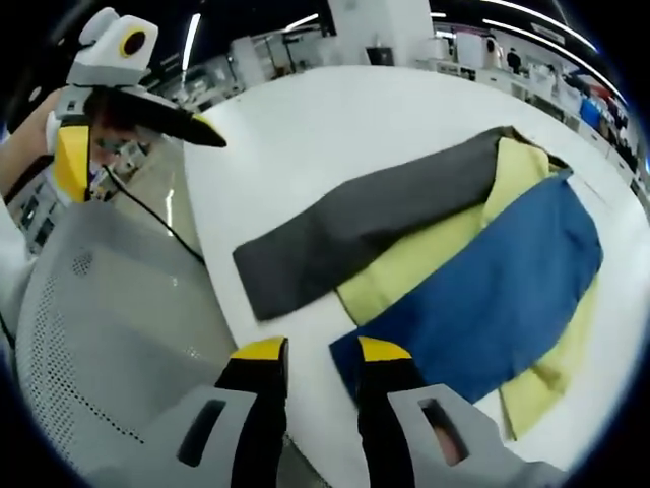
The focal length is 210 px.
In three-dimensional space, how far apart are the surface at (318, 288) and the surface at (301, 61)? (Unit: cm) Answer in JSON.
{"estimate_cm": 770.5}
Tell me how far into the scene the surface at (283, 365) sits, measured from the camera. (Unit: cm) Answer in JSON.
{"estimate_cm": 8.5}
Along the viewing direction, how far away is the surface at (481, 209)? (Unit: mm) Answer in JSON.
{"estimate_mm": 164}
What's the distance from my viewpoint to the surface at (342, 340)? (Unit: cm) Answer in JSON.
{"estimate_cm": 12.6}
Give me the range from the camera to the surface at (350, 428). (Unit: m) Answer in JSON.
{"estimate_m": 0.094}
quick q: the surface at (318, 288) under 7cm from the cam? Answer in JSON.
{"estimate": false}
